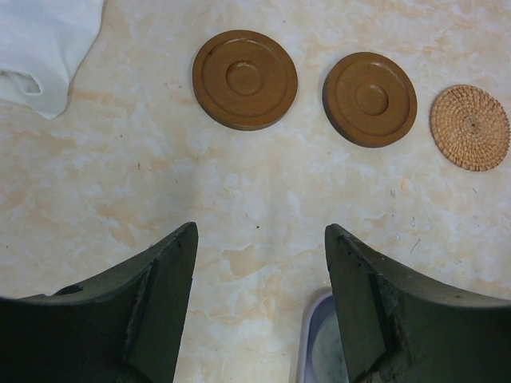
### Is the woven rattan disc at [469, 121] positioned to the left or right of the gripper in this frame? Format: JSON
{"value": "right"}

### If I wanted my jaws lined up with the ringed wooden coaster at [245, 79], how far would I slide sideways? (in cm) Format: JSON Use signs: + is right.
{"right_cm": -1.8}

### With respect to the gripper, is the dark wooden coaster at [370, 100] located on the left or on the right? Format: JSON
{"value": "right"}

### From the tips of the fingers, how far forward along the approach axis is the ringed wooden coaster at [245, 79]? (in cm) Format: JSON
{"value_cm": 21.8}

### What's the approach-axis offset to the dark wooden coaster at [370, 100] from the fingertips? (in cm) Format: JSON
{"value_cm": 22.1}

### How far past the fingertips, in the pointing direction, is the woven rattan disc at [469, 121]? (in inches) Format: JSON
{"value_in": 8.7}

